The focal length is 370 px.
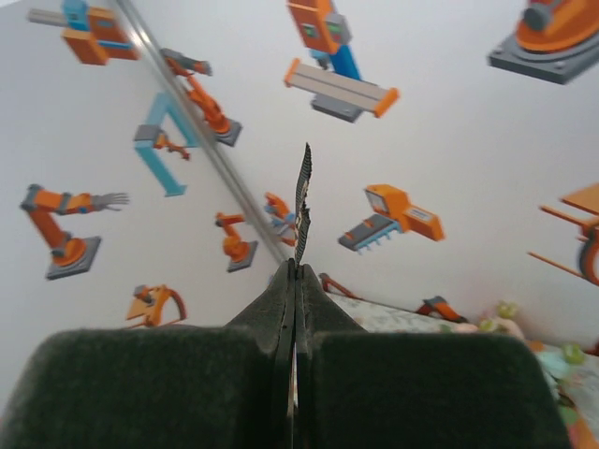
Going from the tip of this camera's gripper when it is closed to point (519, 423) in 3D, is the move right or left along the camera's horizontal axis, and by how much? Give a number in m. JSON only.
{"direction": "right", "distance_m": 0.019}

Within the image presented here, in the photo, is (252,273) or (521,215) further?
(252,273)

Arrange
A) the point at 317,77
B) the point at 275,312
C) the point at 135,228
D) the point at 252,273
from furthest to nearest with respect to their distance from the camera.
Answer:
the point at 252,273 → the point at 135,228 → the point at 317,77 → the point at 275,312

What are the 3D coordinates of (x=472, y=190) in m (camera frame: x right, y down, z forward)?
(0.273, -0.052, 0.585)

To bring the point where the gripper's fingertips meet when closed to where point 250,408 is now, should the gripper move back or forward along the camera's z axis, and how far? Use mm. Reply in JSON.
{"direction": "back", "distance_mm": 103}

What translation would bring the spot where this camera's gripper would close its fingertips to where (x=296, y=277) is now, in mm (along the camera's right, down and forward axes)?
(0, -1, -25)

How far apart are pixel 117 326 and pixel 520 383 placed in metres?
0.929

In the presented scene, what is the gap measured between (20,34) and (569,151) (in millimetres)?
918

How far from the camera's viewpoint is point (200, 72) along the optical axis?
78.7 cm

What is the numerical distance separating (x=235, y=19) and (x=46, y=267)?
59.6 cm

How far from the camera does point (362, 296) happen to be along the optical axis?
1021mm

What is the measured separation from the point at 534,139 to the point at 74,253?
84.0cm

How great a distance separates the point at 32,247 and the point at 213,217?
402 mm

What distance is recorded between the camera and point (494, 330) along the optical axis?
0.660 m

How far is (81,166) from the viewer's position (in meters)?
0.754

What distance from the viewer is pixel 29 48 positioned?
682 millimetres

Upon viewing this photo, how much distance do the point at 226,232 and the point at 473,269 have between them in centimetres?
61.8

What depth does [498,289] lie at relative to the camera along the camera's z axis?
2.266 ft

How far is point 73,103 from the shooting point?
73.6 centimetres

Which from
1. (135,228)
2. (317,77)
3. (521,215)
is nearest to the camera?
(521,215)

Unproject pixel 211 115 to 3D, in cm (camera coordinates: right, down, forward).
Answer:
(-21.6, -25.7, 87.7)

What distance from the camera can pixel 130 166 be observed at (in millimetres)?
821

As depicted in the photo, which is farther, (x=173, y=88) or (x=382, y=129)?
(x=173, y=88)

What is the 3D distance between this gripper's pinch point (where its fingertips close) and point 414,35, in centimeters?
44.8

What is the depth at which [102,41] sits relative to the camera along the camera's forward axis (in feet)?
2.505

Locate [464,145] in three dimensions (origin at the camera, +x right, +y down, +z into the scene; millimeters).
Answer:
(241, -115, 541)

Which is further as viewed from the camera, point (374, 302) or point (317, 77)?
point (374, 302)
